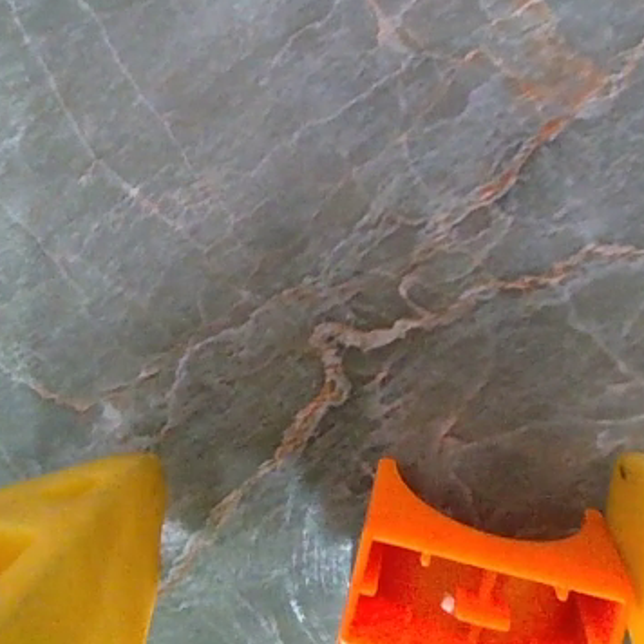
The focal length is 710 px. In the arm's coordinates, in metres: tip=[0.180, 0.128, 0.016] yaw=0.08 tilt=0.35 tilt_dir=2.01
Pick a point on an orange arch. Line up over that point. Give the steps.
Orange arch: at (483, 590)
Going straight down, the gripper lands at: (388, 487)
Gap right in the image ≈ 0.013 m
Gap up in the image ≈ -0.009 m
Image right, in the arm's axes = (cos(yaw), sin(yaw)) = (cos(0.08), sin(0.08)) = (0.997, 0.080)
Image up, in the arm's axes = (-sin(yaw), cos(yaw)) = (-0.080, 0.997)
Move = gap right * image right + gap up * image up = 0.013 * (0.997, 0.080) + (-0.009) * (-0.080, 0.997) = (0.014, -0.008) m
Goal = tip + move = (0.180, 0.128) + (0.014, -0.008) = (0.194, 0.120) m
Length of the move = sqrt(0.014^2 + (-0.008)^2) = 0.016 m
Lined up to begin with (within 0.02 m)? 0.016 < 0.02, so yes
